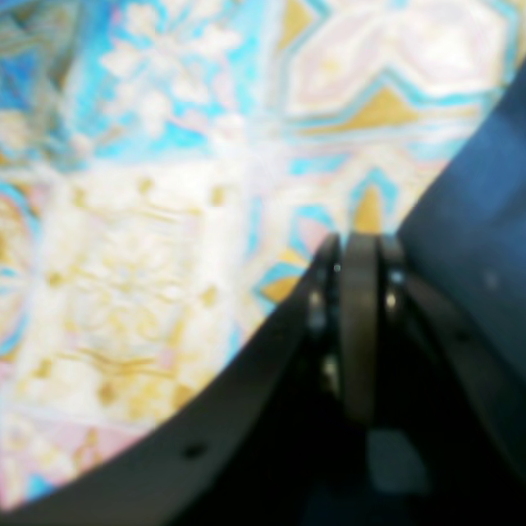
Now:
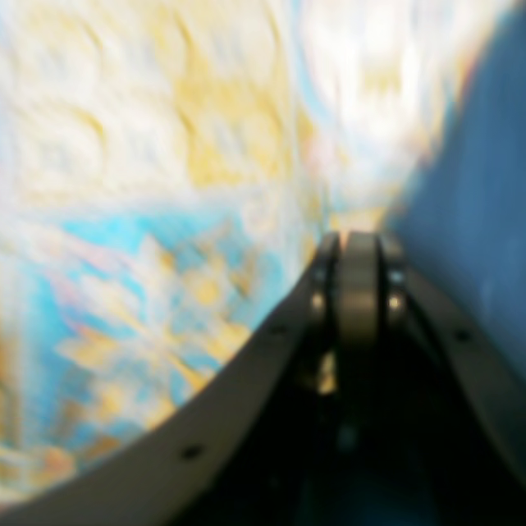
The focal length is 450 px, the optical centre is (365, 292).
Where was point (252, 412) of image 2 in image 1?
on the gripper
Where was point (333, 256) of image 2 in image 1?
on the gripper
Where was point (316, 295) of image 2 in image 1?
on the gripper
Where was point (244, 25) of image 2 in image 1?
out of view
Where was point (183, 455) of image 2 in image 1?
on the gripper
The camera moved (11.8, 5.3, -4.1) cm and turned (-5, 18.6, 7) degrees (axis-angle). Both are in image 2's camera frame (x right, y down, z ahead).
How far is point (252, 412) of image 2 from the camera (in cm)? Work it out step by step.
Same point in image 1: it moves with the camera, so can't triangulate
Depth by eye ≈ 6.3 cm
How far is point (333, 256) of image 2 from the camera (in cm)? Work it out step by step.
Same point in image 1: it moves with the camera, so can't triangulate
Depth by eye ≈ 10.5 cm
